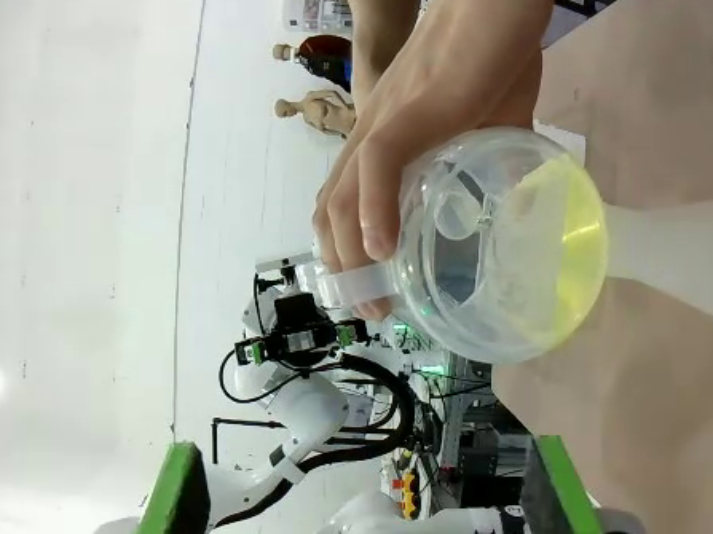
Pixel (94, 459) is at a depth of 4586 millimeters.
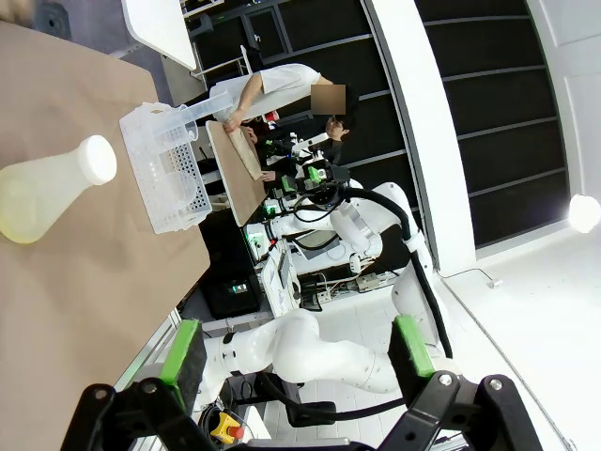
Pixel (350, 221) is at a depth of 774 millimeters.
